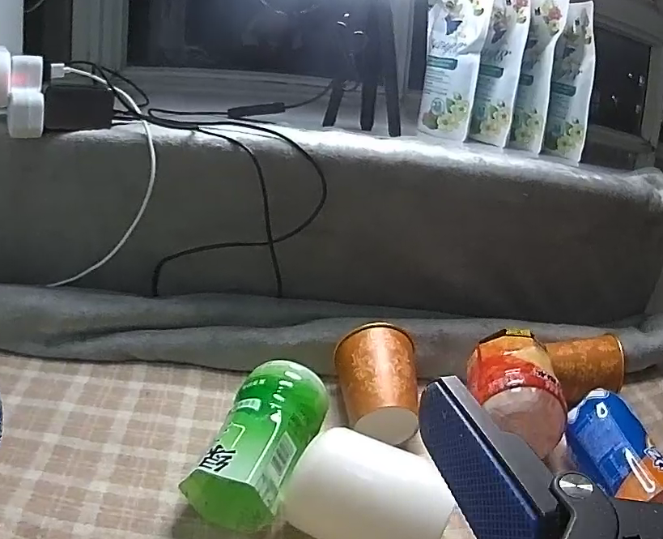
Estimate the camera's range to the surface at [371, 92]. [millimetres] roughly 501 millimeters
distance camera the surface at [204, 314]
[millimetres] roughly 440 millimeters
The surface at [355, 37] is how far from the camera? [millimetres] roughly 459 millimeters
What's the depth to the surface at [380, 417]? [millimetres] roughly 359 millimeters
Along the viewing direction, how far away is the surface at [563, 22]? [millimetres] roughly 561 millimeters
